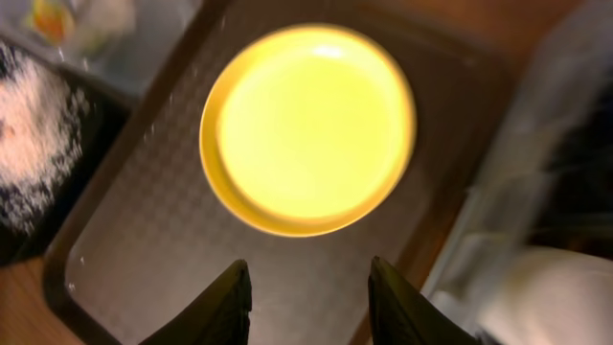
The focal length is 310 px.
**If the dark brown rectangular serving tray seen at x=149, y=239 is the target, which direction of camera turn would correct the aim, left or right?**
left

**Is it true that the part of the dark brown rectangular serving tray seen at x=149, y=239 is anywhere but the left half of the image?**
no

